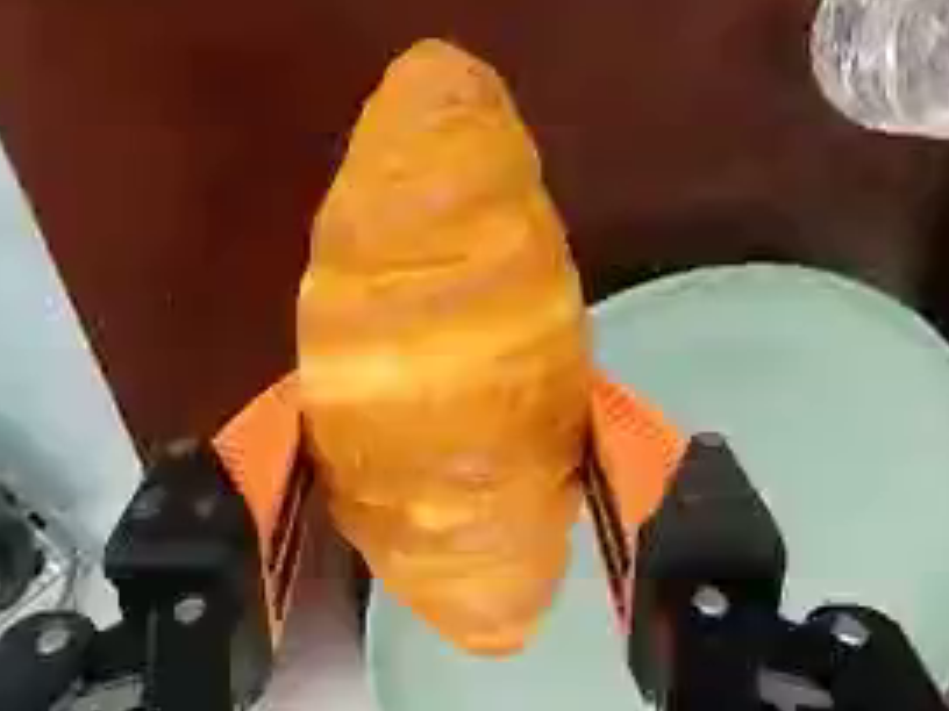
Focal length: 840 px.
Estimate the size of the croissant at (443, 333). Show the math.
Real span ≈ 12.6 cm
Endpoints: (443, 43), (443, 632)
Span in pixels = 632 − 43 = 589 px
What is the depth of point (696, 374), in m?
0.303
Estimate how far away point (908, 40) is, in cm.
24.9
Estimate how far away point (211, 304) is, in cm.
26.8
